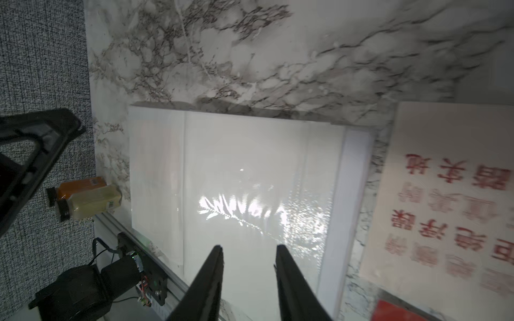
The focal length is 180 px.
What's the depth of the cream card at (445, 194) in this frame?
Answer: 5.1 in
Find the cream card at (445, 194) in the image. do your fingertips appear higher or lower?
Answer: lower
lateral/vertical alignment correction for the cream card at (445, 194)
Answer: 5.5 in right, 0.2 in up
